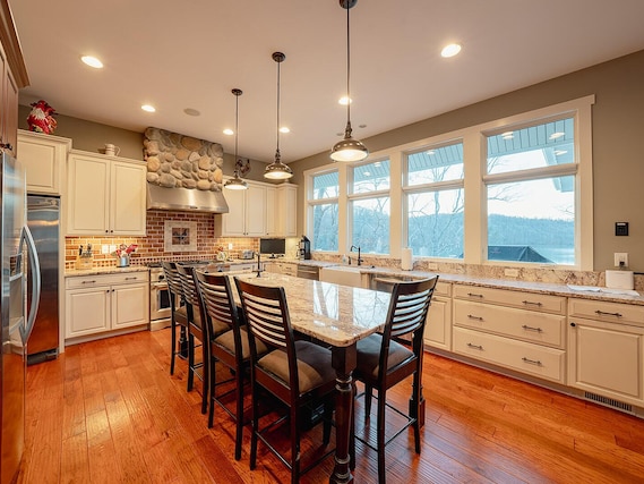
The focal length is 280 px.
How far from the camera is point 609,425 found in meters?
2.11

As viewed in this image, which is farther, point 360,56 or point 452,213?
point 452,213

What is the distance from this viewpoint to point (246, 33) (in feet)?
7.33

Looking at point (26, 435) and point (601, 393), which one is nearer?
point (26, 435)

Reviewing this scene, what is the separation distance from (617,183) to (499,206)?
38.1 inches

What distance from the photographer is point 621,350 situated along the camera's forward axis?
220 cm

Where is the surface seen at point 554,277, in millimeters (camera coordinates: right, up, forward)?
(2364, -357, 2928)

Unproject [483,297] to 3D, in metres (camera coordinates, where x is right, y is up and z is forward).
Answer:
(1.62, -0.55, 2.85)

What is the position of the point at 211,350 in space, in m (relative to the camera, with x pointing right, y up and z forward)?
(-0.81, -0.79, 2.00)

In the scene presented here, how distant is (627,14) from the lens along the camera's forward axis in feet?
6.93

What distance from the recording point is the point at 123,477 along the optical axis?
1.53 m

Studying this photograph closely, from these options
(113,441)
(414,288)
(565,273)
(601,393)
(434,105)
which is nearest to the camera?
(414,288)

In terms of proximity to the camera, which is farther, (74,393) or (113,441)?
(74,393)

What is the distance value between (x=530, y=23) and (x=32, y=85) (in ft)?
15.6

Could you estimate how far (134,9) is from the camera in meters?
1.98

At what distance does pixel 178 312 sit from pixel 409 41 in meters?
3.18

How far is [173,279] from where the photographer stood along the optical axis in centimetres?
254

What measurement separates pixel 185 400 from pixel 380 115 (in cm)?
387

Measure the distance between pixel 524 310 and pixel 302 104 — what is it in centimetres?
325

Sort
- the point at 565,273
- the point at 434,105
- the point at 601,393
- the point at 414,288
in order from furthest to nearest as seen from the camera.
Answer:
the point at 434,105 → the point at 565,273 → the point at 601,393 → the point at 414,288

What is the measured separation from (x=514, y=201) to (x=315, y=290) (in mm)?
2625

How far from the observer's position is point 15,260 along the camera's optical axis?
4.56 feet

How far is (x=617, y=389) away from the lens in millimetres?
2228
